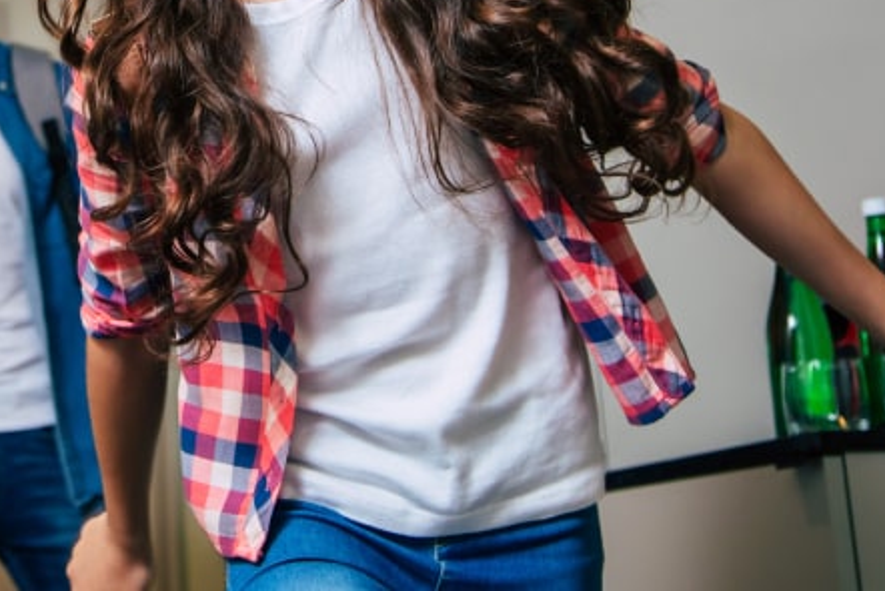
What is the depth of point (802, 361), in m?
2.141
